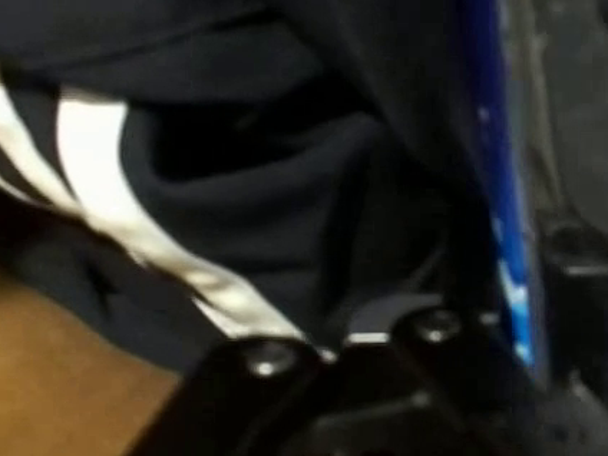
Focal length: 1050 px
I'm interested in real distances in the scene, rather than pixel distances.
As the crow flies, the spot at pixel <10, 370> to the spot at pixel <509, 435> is 93 mm.
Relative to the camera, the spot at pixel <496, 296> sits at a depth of 133 mm.
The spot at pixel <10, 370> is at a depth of 168 mm.
